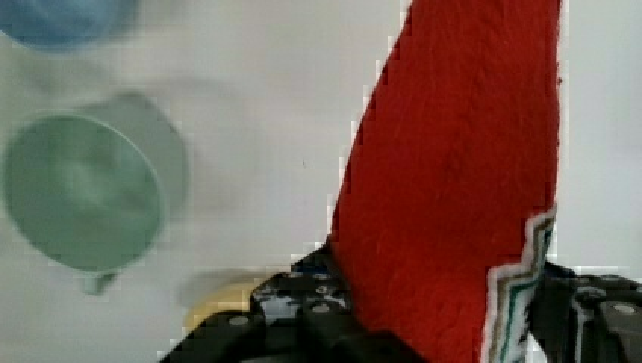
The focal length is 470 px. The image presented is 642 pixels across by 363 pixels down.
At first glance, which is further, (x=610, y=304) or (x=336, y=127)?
(x=336, y=127)

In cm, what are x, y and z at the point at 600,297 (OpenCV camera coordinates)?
(6.9, 3.0, 11.8)

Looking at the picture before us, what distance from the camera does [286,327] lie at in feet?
0.356

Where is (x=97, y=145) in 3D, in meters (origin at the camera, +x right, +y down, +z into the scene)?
(-0.184, -0.024, 0.374)

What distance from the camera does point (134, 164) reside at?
14.73 inches

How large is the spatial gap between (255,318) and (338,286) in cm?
2.7

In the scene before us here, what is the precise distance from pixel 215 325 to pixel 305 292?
0.024 m

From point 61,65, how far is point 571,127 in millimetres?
416

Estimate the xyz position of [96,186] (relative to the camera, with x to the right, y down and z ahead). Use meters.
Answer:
(-0.185, 0.008, 0.374)

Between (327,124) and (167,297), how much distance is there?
7.42 inches

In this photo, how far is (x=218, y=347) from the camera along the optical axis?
0.093 m

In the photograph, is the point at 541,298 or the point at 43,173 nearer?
the point at 541,298

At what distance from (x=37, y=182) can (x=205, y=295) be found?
0.156 metres

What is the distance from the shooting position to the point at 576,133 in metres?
0.378

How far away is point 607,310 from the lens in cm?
11.0

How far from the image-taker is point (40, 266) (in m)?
0.374

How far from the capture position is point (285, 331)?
0.353ft

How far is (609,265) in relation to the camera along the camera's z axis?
0.363 m

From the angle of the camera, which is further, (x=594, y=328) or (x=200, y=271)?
(x=200, y=271)

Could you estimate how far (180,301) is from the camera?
1.218ft
